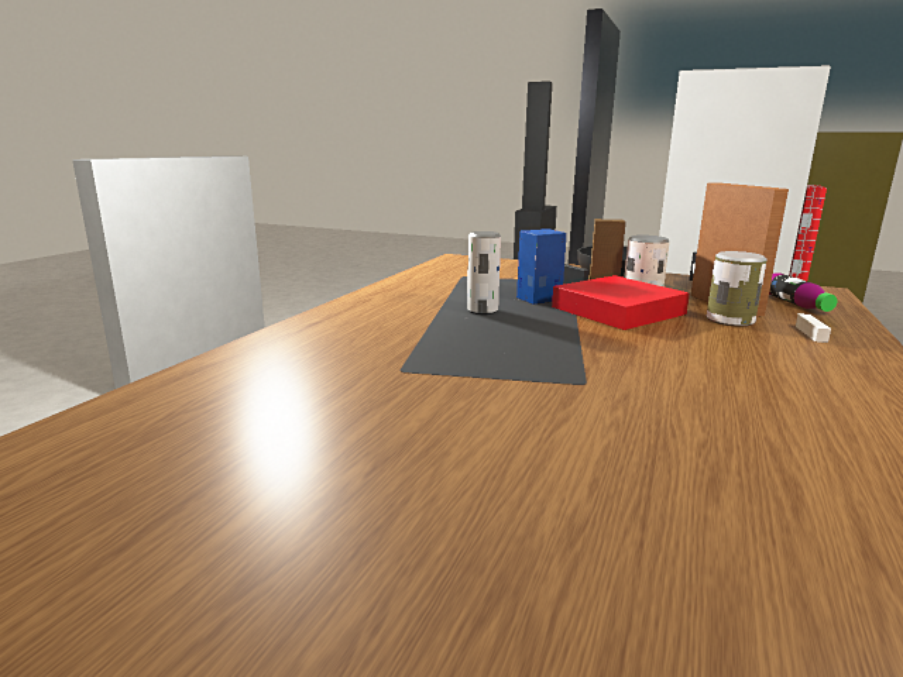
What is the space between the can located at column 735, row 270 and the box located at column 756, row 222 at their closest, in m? 0.014m.
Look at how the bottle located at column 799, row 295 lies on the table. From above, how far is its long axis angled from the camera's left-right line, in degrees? 83 degrees.
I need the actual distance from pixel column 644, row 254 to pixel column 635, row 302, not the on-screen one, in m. 0.191m.
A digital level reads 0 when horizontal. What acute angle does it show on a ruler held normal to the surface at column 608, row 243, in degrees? 0 degrees.
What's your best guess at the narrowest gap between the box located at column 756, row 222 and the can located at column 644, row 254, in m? 0.053m.
